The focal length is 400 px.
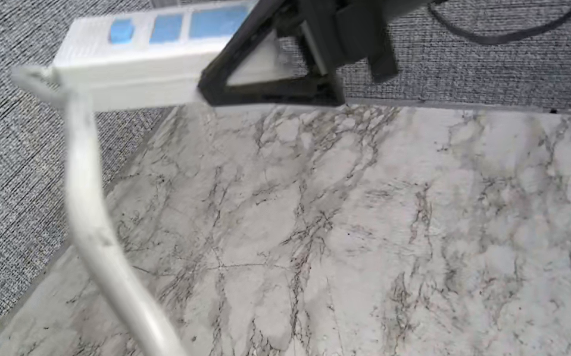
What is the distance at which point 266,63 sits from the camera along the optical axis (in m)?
0.22

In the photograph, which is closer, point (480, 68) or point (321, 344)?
point (321, 344)

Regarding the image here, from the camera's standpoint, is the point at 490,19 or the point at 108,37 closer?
the point at 108,37

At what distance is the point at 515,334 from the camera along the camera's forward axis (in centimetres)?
40.6

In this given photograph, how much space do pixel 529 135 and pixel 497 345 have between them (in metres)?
0.31

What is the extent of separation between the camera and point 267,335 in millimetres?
432

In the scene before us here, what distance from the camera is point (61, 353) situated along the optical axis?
1.452ft

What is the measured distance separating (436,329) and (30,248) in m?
0.56

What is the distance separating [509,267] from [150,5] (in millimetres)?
684

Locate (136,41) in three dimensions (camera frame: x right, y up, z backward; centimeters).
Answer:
(-8.1, 6.8, -22.1)

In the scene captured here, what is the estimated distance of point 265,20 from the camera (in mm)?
198

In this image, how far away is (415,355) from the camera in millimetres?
400

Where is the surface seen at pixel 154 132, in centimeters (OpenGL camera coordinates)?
(-24.9, 7.6, -75.0)

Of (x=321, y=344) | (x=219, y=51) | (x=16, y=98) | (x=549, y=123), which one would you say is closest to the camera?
(x=219, y=51)

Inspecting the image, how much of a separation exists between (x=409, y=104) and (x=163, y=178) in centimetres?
44.0

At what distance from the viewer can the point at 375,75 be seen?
0.707 ft

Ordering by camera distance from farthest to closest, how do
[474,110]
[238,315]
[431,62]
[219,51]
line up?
1. [431,62]
2. [474,110]
3. [238,315]
4. [219,51]

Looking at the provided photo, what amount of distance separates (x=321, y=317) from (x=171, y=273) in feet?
0.68

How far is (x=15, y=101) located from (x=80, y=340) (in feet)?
1.06

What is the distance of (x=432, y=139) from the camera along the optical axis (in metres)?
0.62

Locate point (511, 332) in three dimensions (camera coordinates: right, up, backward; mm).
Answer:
(219, -145, -407)

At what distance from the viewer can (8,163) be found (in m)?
0.52
